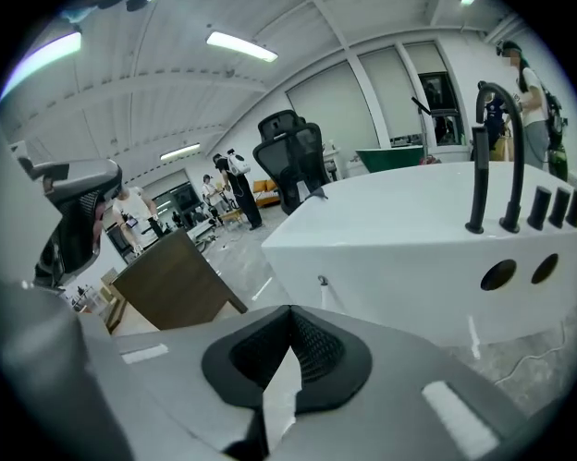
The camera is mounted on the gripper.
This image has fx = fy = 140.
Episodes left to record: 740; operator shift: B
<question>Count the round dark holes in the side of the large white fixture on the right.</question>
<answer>two</answer>
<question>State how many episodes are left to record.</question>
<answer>740 episodes</answer>
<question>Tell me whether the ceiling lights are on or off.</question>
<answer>on</answer>
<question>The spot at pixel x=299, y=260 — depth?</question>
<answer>0.40 meters</answer>
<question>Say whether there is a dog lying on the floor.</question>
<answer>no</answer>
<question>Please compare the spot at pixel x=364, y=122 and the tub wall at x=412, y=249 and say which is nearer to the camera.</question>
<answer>the tub wall at x=412, y=249</answer>
